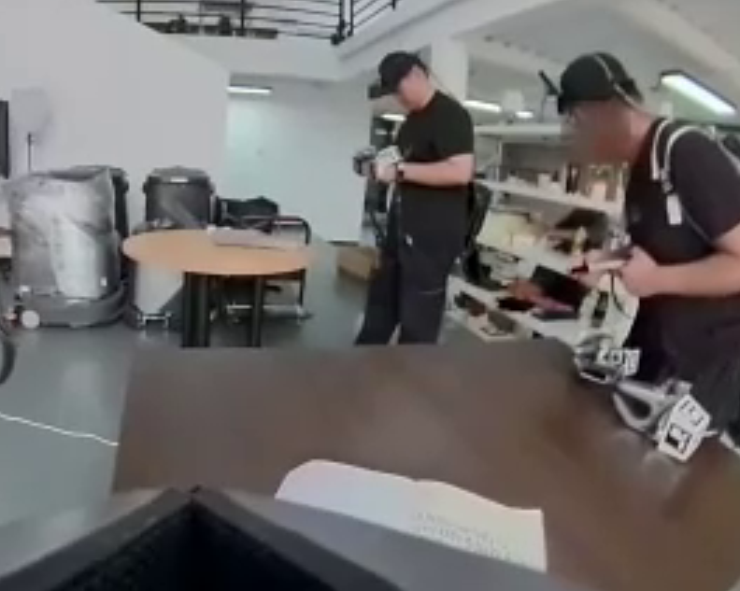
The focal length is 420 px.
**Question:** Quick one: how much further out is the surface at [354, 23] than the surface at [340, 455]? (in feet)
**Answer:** 16 ft

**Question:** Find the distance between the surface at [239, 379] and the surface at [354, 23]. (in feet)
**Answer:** 20 ft

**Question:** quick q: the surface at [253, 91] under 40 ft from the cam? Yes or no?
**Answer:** yes

